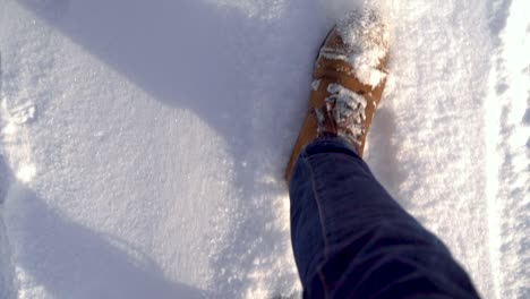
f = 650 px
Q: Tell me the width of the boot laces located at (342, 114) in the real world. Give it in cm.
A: The width across the boot laces located at (342, 114) works out to 6.7 centimeters.
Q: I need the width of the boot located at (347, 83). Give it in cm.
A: The real-world width of the boot located at (347, 83) is close to 9.4 centimeters.
